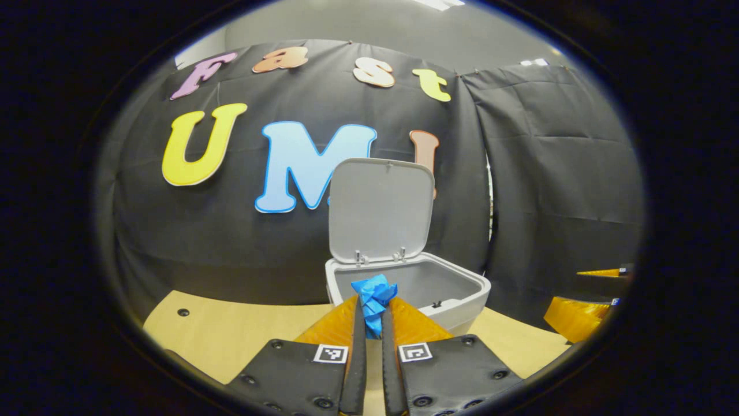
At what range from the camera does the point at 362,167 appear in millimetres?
327

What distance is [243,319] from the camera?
1.256ft

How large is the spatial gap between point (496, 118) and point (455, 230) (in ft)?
2.740

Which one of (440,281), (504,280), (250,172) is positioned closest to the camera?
(440,281)

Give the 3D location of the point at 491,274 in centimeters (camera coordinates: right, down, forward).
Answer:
(62.3, 36.4, 74.4)

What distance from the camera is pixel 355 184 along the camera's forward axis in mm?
327

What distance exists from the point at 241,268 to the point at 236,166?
38.1cm

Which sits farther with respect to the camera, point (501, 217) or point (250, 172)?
point (501, 217)

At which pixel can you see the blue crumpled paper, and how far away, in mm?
(374,294), 131 mm

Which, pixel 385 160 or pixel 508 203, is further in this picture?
pixel 508 203

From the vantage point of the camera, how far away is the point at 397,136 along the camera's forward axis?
70.3cm

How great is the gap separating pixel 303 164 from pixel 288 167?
5.0cm

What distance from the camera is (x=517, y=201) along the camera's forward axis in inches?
27.72

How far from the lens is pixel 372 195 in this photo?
0.340 m

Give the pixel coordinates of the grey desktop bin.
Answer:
(456, 300)

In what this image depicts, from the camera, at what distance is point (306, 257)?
599mm

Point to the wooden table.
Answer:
(231,335)

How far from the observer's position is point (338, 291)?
0.727 ft

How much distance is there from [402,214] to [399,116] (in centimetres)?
59.4

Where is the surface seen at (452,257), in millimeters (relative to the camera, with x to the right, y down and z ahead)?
(412, 255, 824)
